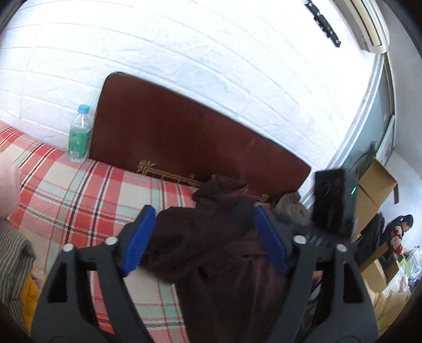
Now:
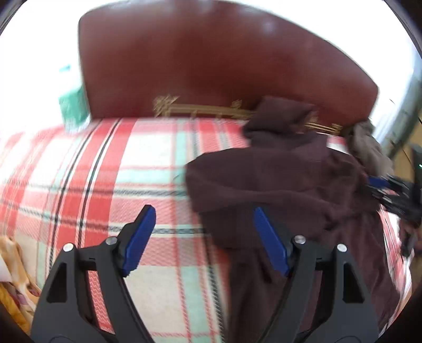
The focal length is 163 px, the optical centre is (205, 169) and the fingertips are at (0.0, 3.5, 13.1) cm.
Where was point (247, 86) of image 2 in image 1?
[202, 166]
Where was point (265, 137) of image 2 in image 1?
[206, 202]
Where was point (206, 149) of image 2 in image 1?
[170, 204]
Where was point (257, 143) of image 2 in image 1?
[200, 205]
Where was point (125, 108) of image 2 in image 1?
[115, 158]
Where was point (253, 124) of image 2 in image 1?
[200, 192]
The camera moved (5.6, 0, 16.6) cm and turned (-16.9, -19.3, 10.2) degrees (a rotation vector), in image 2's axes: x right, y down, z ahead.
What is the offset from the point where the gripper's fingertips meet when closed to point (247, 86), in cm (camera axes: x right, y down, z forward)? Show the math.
Same point in image 1: (202, 166)
Lens distortion: too large to triangulate
Estimated depth ~ 27.3 cm
Right of the camera ~ 7.8 cm
Down from the camera ~ -15.8 cm
From the fingertips = (right, down, depth) - fingertips = (7.8, -15.8, 27.3) - (0.0, 3.5, 13.1) = (7.8, -19.3, 14.2) cm
Would closing now pinch that exact spot? no
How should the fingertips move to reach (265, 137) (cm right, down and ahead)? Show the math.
Same point in image 1: (206, 202)
Lens distortion: too large to triangulate
Estimated depth ~ 26.7 cm
Right of the camera ~ 10.4 cm
Down from the camera ~ -5.5 cm
From the fingertips = (right, down, depth) - fingertips = (10.4, -5.5, 26.7) - (0.0, 3.5, 13.1) = (10.4, -9.0, 13.6) cm
Would closing now pinch that exact spot? no
